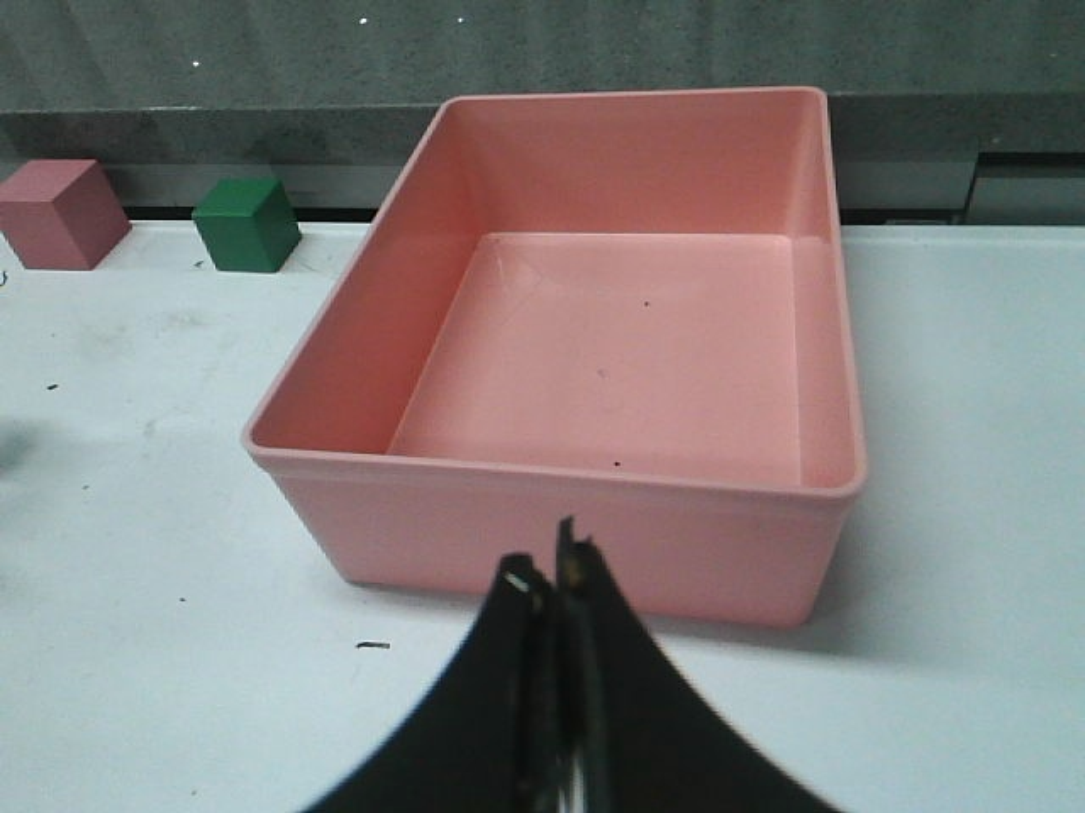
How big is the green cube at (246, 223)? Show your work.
Real size ≈ 6.6 cm
Edges: (246, 178), (246, 270)
Size in the image = 270 - 178 = 92 px
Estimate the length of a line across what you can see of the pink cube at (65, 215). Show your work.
Real size ≈ 8.2 cm
Edges: (65, 160), (65, 268)
Size in the image = 268 - 160 = 108 px
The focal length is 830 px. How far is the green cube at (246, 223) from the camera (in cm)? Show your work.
Depth = focal length × real size / size in the image = 830 × 6.6 / 92 = 59.5 cm
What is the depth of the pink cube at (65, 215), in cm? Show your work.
Depth = focal length × real size / size in the image = 830 × 8.2 / 108 = 63.0 cm
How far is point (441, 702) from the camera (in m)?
0.078
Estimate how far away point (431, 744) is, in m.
0.071
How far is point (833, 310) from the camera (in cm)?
36.8
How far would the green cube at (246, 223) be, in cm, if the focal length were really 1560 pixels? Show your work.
Depth = focal length × real size / size in the image = 1560 × 6.6 / 92 = 111.9 cm
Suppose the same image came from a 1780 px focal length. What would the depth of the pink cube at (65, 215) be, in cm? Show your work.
Depth = focal length × real size / size in the image = 1780 × 8.2 / 108 = 135.1 cm
